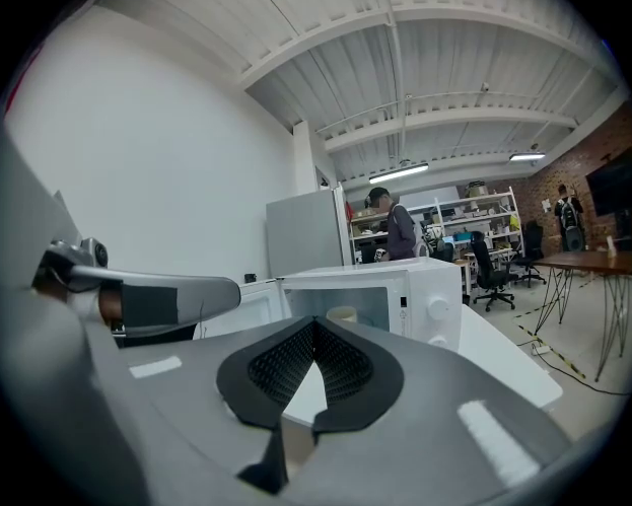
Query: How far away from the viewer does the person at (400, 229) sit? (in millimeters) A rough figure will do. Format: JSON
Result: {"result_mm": 1104}
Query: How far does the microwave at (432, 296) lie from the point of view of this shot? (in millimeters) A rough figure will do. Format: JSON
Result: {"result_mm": 219}
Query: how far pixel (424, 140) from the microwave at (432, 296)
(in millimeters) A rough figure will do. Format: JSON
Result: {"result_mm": 3002}
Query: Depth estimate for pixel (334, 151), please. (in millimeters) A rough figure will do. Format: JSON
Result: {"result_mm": 2049}
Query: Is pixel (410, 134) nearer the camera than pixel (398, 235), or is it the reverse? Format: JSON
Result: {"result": "pixel (398, 235)"}
